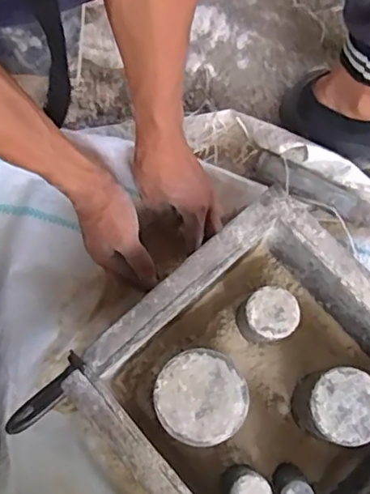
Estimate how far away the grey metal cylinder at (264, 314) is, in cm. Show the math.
Edges: (236, 315), (301, 315)
True span ≈ 5.6 cm
Span in pixels = 301 - 236 = 65 px
Focal length ≈ 590 px
Depth = focal length × true span / span in pixels = 590 × 5.6 / 65 = 50.8 cm
